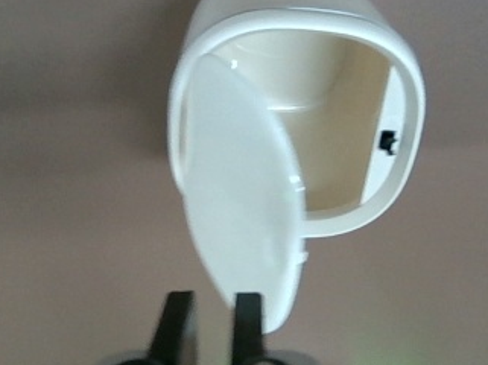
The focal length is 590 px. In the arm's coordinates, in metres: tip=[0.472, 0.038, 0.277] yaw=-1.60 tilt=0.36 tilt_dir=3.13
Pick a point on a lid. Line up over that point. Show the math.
Lid: pixel (240, 171)
Where the gripper would land: (233, 82)
Offset right in the picture ≈ 0.003 m
Offset up in the picture ≈ -0.034 m
Picture right, in the arm's axes = (cos(yaw), sin(yaw)) = (cos(-1.60), sin(-1.60)) = (-0.029, -1.000)
Picture up, in the arm's axes = (-sin(yaw), cos(yaw)) = (1.000, -0.029)
Move = offset right × picture right + offset up × picture up = 0.003 × (-0.029, -1.000) + (-0.034) × (1.000, -0.029) = (-0.034, -0.002) m
New position = tip + move = (0.472, 0.038) + (-0.034, -0.002) = (0.438, 0.036) m
Length of the move = √((-0.034)² + (-0.002)²) = 0.034 m
Lined up before moving (within 0.02 m)? 0.034 ≥ 0.02, so no
